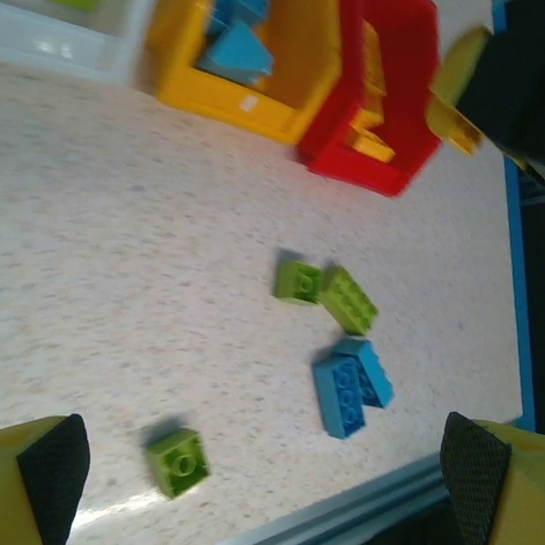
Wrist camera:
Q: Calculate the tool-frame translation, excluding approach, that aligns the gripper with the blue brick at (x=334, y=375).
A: Right by 2.3 in and down by 7.1 in
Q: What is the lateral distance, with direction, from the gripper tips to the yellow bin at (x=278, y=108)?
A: Right by 0.3 in
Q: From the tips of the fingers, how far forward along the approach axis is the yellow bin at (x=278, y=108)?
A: Roughly 11.3 in
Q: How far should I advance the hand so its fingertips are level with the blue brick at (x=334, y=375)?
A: Roughly 9.5 in
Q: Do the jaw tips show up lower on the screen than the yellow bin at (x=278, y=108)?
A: Yes
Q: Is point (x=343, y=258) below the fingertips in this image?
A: No
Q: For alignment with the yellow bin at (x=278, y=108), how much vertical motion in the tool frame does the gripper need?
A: Up by 1.3 in
